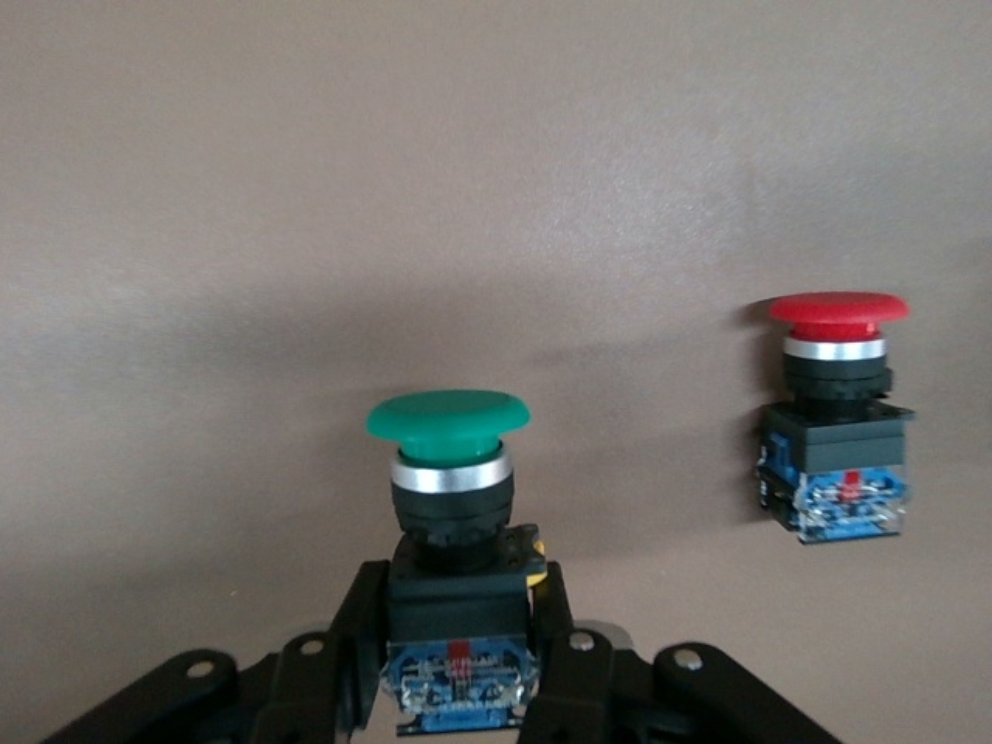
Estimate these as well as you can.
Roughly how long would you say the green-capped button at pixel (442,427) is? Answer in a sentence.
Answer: I make the green-capped button at pixel (442,427) about 3.6 cm.
